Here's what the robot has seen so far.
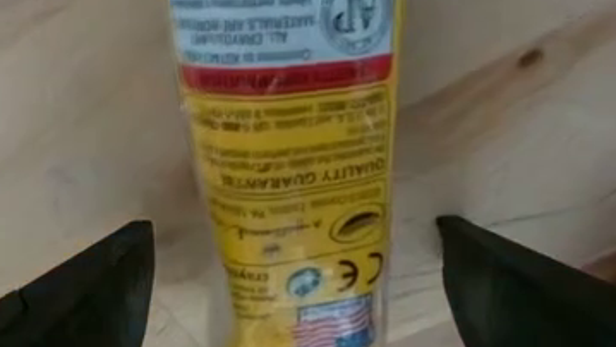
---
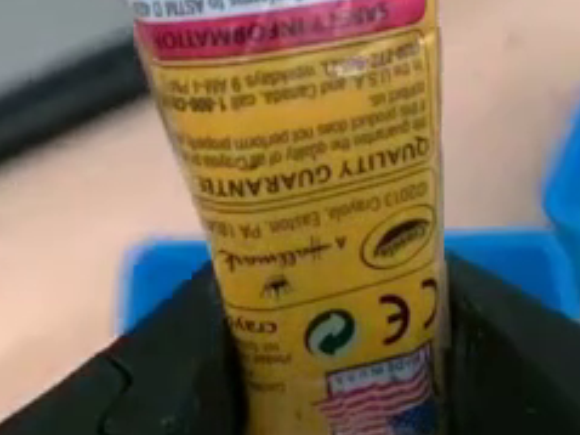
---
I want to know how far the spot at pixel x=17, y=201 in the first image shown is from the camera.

Roughly 121 mm.

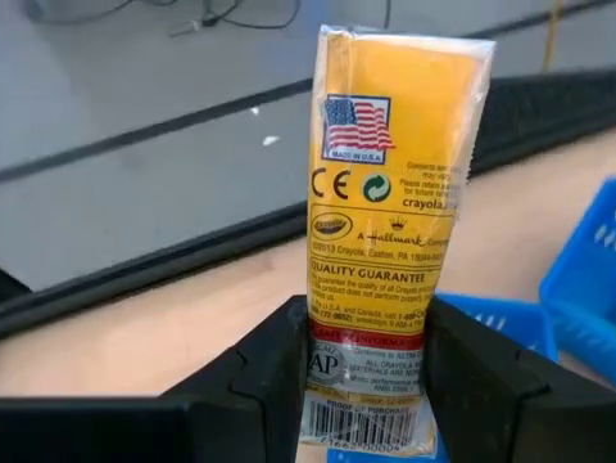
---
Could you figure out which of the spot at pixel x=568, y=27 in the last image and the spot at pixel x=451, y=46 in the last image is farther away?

The spot at pixel x=568, y=27 in the last image.

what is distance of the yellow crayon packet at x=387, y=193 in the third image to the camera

Close to 84 mm.

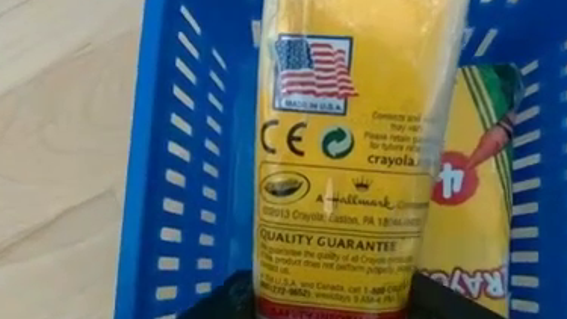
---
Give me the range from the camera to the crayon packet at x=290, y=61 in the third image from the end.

Depth: 73 mm.

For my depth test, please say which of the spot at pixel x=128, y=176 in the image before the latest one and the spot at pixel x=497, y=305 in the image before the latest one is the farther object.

The spot at pixel x=128, y=176 in the image before the latest one is further away.

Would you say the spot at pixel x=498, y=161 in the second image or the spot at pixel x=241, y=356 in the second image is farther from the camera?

That's the spot at pixel x=498, y=161 in the second image.

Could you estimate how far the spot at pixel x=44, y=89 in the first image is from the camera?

Looks like 107 mm.

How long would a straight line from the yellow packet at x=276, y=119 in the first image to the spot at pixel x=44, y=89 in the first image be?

53 mm

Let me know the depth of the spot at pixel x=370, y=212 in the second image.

The depth is 81 mm.

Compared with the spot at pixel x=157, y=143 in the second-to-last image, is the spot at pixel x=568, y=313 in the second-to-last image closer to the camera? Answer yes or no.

yes

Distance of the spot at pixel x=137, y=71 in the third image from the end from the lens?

Approximately 289 mm.

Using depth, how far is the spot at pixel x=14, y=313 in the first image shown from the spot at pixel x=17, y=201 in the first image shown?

Somewhere around 63 mm.

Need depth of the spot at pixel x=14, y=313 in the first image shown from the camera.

The depth is 66 mm.

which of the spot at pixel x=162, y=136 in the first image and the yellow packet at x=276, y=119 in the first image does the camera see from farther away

The spot at pixel x=162, y=136 in the first image is deeper.

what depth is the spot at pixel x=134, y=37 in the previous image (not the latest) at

I'd say 2086 mm.

